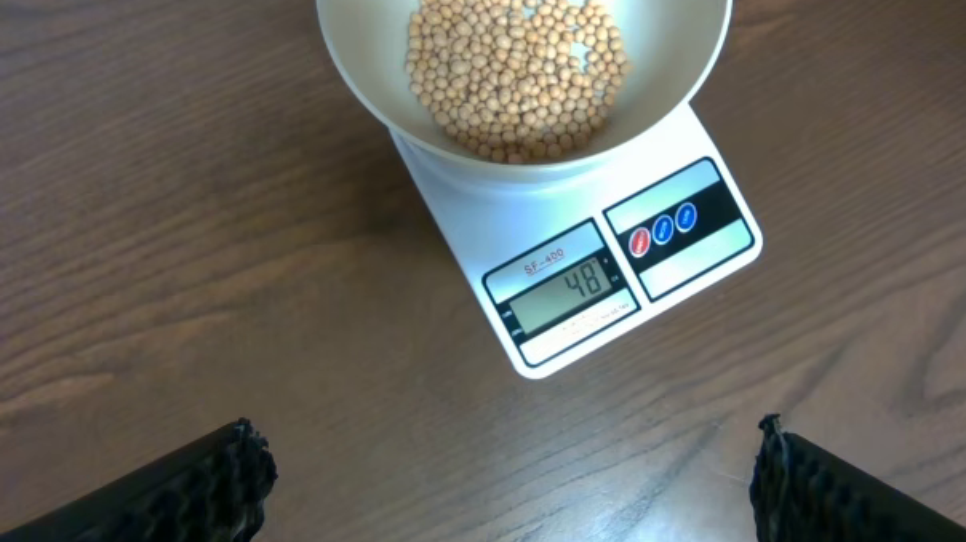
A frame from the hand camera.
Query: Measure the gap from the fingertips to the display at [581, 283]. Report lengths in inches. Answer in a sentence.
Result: The display at [581, 283] lies roughly 7.2in from the fingertips.
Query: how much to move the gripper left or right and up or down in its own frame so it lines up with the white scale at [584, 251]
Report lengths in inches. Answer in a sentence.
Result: To line the gripper up with the white scale at [584, 251] in its own frame, it should move 1.4in right and 1.4in down.
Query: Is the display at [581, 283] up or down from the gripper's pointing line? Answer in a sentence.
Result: To aim directly at the display at [581, 283], the end effector must shift, in its own frame, down.
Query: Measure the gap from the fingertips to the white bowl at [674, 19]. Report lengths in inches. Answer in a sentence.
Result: The white bowl lies roughly 8.6in from the fingertips.
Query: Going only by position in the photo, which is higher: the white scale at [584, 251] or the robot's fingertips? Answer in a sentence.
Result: The white scale at [584, 251] is higher in the photo.
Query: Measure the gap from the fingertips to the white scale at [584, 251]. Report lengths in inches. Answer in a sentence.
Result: The white scale lies roughly 7.4in from the fingertips.
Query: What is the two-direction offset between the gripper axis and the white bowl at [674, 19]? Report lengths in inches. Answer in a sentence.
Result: The in-plane displacement from the gripper axis to the white bowl at [674, 19] amounts to 2.8in right and 2.9in up.
